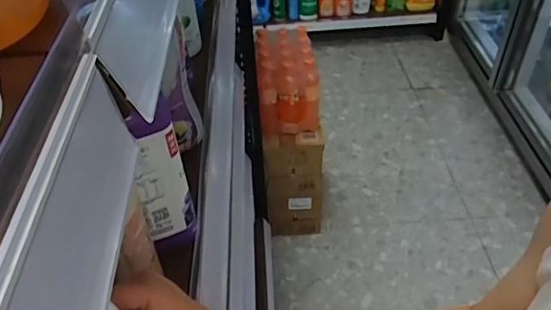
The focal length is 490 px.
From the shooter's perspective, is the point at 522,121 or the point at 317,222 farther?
the point at 522,121

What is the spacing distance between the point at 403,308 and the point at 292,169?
1.934 feet

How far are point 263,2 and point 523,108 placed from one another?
144.8cm

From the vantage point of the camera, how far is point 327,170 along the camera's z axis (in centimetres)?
217.3

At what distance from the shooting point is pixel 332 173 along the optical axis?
2169 millimetres

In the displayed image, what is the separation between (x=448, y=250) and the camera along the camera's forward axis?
1821 millimetres

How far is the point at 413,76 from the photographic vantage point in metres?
2.586

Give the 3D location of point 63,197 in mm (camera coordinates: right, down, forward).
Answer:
(-60, 12, 140)

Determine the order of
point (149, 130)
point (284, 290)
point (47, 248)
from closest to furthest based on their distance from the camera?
point (47, 248), point (149, 130), point (284, 290)

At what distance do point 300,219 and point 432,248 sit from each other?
1.668 feet

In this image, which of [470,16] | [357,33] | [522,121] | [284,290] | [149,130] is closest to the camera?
[149,130]

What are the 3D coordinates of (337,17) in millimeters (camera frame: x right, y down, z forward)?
(348, -767, 2755)

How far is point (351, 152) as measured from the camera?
2.258 meters

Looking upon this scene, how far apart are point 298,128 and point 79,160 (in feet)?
4.784

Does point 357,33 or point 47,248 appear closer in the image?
point 47,248

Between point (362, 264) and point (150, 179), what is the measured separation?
150.7cm

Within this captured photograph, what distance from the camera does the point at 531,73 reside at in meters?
2.221

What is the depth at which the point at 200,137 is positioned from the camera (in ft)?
1.699

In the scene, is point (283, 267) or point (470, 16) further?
point (470, 16)

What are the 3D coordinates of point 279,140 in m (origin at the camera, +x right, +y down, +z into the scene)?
(0.014, -0.045, 1.544)

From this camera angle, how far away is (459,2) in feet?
8.552

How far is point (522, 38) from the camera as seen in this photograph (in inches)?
80.47

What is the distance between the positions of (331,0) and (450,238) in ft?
5.002
